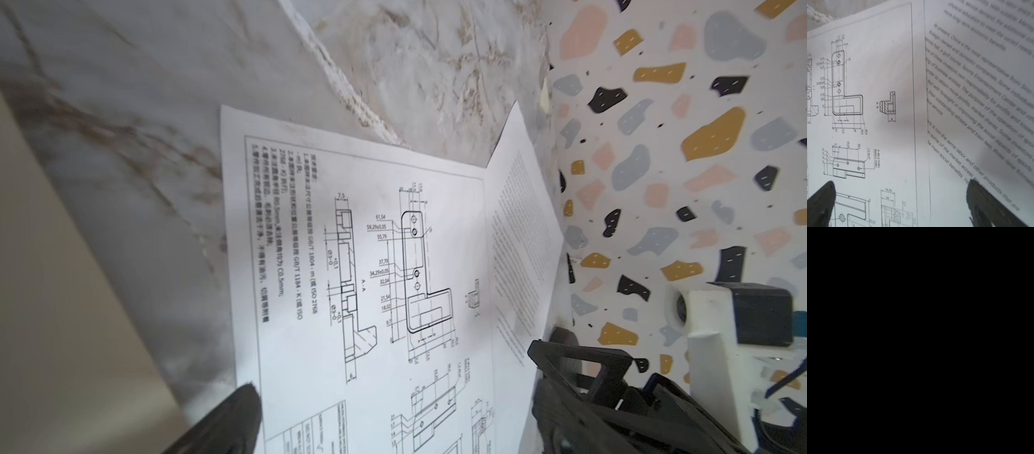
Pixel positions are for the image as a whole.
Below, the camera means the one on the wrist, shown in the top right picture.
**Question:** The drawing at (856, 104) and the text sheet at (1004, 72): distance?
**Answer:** ~5 inches

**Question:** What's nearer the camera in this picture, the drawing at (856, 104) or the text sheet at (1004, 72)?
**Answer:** The text sheet

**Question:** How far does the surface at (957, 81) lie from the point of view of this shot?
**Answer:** ~5 inches

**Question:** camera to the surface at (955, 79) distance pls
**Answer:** ~5 inches

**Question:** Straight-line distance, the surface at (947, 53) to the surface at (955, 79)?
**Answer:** ~1 inch

